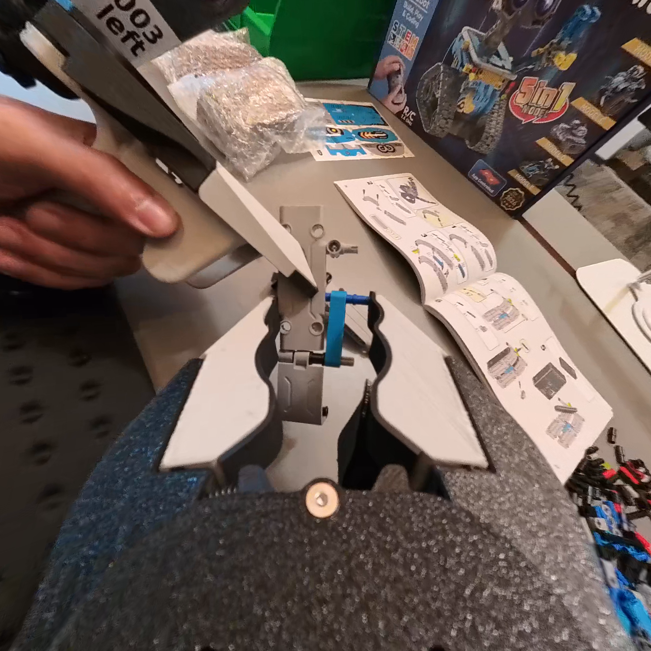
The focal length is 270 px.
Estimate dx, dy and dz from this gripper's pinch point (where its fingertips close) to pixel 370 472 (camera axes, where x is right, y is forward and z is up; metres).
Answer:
(0.031, 0.033, -0.115)

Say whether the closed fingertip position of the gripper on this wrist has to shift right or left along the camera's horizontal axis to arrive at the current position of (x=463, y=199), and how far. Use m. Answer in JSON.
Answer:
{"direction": "right", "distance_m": 0.197}

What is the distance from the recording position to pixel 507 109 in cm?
34.1

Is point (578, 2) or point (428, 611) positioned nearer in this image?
point (428, 611)

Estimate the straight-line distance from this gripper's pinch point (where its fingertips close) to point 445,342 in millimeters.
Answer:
161

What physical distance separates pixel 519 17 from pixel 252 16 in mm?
308

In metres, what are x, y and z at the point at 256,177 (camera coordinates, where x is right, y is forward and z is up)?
(-0.073, 0.289, 0.156)

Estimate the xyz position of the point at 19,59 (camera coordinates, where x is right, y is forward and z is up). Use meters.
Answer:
(-0.140, 0.125, 0.122)

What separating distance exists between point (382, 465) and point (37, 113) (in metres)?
0.183

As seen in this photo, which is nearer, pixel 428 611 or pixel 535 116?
pixel 428 611

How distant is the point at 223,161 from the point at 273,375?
235 mm

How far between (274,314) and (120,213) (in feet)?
0.242

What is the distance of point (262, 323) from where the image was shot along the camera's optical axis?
10.9 cm

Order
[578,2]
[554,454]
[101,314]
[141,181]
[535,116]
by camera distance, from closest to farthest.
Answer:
[141,181] → [101,314] → [554,454] → [578,2] → [535,116]

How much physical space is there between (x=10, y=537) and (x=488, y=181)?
55.6 cm

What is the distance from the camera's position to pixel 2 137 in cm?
10.1

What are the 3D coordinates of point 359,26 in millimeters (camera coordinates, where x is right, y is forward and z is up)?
(49, 389, 425)

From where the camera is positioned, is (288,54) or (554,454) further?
(288,54)

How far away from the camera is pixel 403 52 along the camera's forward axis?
38.9 cm

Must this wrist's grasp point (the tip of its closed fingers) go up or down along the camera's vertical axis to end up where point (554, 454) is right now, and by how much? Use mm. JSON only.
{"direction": "down", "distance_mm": 125}

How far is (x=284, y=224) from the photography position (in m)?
0.135

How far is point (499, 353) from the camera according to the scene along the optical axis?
0.258 meters

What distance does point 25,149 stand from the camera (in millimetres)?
103

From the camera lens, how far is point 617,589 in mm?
192

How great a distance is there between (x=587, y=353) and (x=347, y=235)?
305 mm

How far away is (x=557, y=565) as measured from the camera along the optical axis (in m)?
0.046

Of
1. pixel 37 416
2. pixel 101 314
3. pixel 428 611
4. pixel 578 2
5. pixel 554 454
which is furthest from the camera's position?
pixel 578 2
